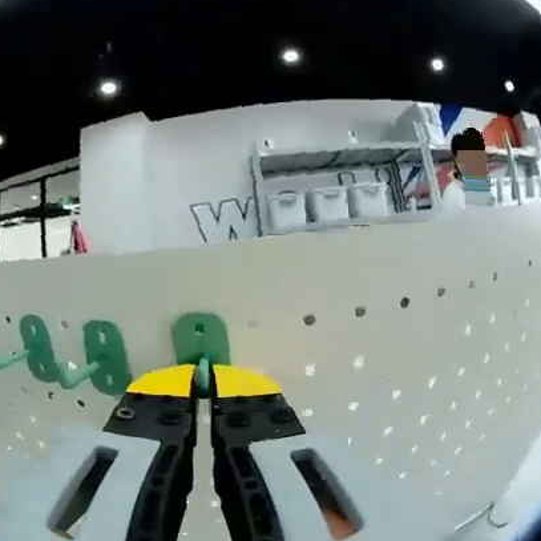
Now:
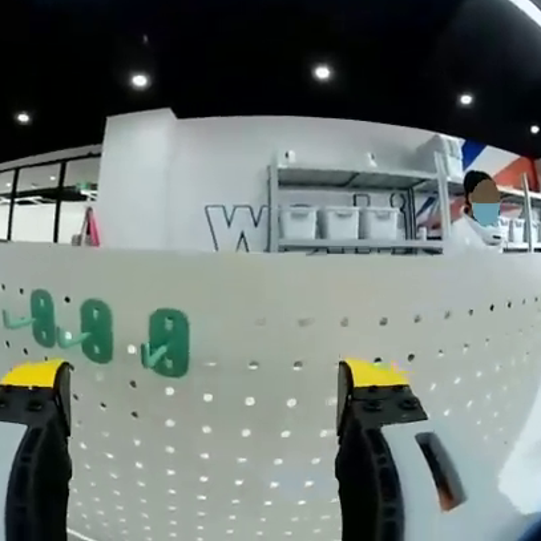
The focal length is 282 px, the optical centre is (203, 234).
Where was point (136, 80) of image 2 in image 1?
[105, 88]
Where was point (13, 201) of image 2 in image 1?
out of view
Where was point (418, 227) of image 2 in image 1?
[406, 199]
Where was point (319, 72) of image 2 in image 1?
[288, 56]
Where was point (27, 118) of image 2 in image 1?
[1, 141]
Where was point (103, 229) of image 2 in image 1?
[89, 241]
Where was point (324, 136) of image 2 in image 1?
[301, 120]
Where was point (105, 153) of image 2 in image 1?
[83, 165]
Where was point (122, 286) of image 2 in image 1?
[130, 298]
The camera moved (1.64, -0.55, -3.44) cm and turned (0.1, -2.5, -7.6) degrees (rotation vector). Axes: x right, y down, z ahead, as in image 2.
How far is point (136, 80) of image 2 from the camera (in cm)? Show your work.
Same point in image 1: (105, 88)
Lens distortion: too large to triangulate
Depth by eye ≈ 213.5 cm
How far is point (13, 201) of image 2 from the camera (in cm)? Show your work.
Same point in image 1: out of view, so can't triangulate
Depth by eye ≈ 368.9 cm
